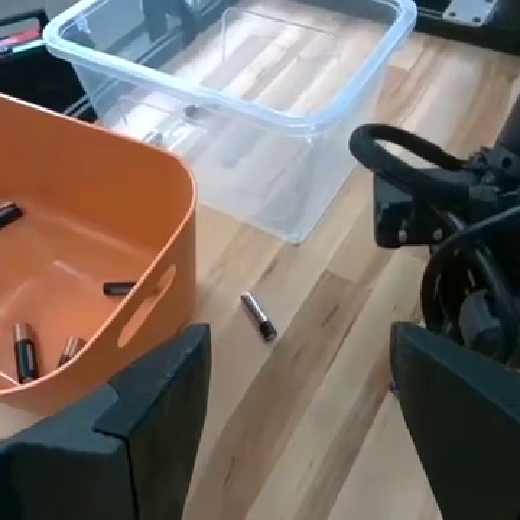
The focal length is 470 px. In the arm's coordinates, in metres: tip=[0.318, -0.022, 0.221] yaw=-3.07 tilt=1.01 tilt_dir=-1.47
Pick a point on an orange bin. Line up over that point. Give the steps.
Orange bin: pixel (3, 262)
Spot straight below the gripper: below the image
Error right in the image: about -0.256 m
Error up in the image: about 0.206 m
Image right, in the arm's axes = (cos(yaw), sin(yaw)) = (cos(-3.07), sin(-3.07)) = (-0.997, -0.072)
Image up, in the arm's axes = (-sin(yaw), cos(yaw)) = (0.072, -0.997)
Move = error right * image right + error up * image up = -0.256 * (-0.997, -0.072) + 0.206 * (0.072, -0.997) = (0.270, -0.187) m
Goal = tip + move = (0.318, -0.022) + (0.270, -0.187) = (0.588, -0.209) m
Length of the move = sqrt(0.270^2 + (-0.187)^2) = 0.328 m
Lined up before the move (within 0.02 m)? 0.328 >= 0.02, so no
